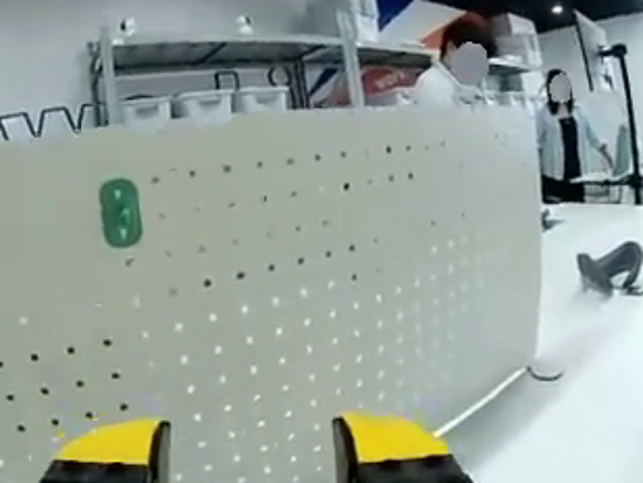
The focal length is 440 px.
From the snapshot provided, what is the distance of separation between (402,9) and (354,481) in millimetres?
4495

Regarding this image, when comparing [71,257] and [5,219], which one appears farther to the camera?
[71,257]

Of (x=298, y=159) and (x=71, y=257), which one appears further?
(x=298, y=159)

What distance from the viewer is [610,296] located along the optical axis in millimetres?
787

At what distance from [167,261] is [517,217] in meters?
0.433

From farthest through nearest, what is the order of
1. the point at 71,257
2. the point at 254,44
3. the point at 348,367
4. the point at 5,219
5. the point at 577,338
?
the point at 254,44 > the point at 577,338 > the point at 348,367 > the point at 71,257 > the point at 5,219

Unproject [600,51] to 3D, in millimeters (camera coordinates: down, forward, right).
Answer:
(-900, 1749, 1461)

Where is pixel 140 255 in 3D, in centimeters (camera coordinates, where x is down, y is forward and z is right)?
(1.0, 27.3, -11.9)

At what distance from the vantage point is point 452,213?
447 millimetres

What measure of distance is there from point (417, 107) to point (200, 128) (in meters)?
0.218

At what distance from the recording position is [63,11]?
6.963ft

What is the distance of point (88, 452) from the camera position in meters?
0.078

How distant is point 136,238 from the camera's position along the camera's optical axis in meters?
0.270

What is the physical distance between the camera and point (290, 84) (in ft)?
10.152

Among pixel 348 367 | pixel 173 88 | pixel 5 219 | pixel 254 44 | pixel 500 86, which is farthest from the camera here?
pixel 500 86

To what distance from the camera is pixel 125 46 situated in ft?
6.176

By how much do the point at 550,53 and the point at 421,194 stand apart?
5.938 meters

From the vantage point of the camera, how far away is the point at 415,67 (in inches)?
150.01

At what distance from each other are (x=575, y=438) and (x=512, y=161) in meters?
0.344

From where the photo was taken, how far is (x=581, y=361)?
22.84 inches

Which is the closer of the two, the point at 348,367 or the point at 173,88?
the point at 348,367

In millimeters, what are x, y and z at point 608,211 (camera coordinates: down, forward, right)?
(-102, 1588, 1240)

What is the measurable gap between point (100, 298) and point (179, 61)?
2.502m
